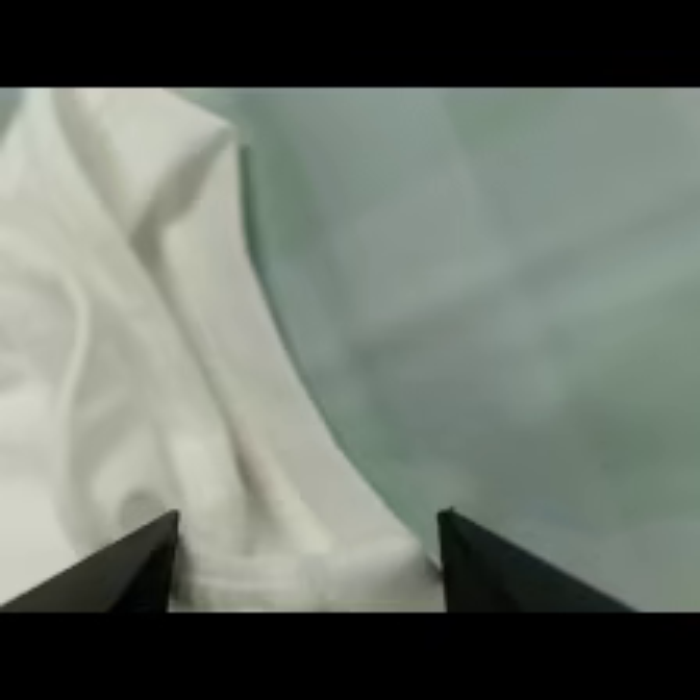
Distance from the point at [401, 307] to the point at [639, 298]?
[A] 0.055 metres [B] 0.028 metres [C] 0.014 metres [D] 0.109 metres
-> A
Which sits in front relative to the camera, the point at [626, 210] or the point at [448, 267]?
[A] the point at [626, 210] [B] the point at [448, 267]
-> A
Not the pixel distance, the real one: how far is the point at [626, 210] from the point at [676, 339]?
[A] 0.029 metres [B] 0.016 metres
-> A
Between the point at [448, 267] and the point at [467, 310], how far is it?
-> 0.012 metres
